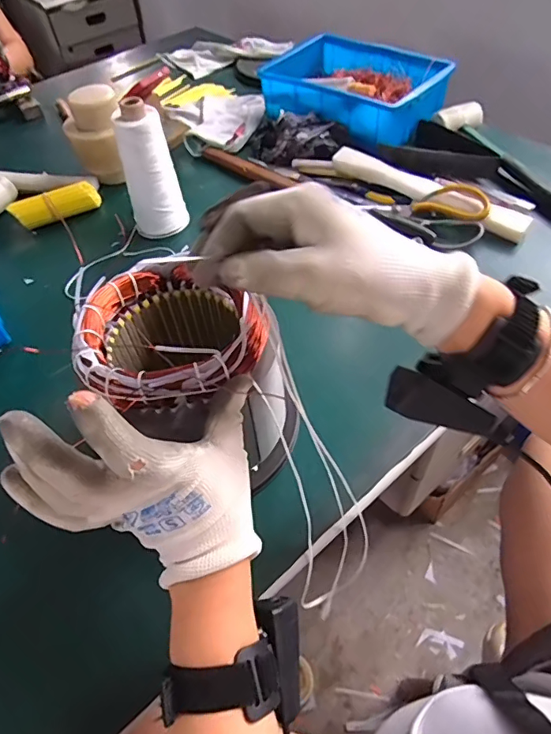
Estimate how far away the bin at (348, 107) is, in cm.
85.2
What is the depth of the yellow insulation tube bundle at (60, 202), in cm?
72.5
